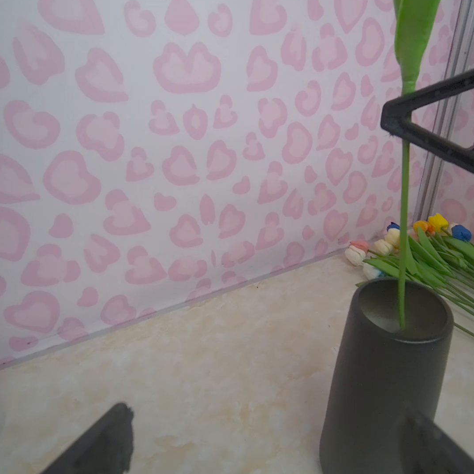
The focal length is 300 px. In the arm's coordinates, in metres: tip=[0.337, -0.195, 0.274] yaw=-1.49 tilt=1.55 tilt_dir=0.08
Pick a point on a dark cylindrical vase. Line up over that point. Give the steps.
Dark cylindrical vase: at (391, 364)
Going straight down, the gripper lands: below the image
Error right in the image ≈ 0.091 m
Error up in the image ≈ 0.085 m
Image right, in the arm's axes = (cos(yaw), sin(yaw)) = (cos(-1.49), sin(-1.49)) = (0.081, -0.997)
Image up, in the arm's axes = (-sin(yaw), cos(yaw)) = (0.997, 0.081)
Move = error right · image right + error up · image up = 0.091 · (0.081, -0.997) + 0.085 · (0.997, 0.081) = (0.092, -0.084) m
New position = tip + move = (0.337, -0.195) + (0.092, -0.084) = (0.429, -0.279) m
Length of the move = √(0.092² + (-0.084)²) = 0.125 m
Already lined up (within 0.02 m)? 0.125 ≥ 0.02, so no
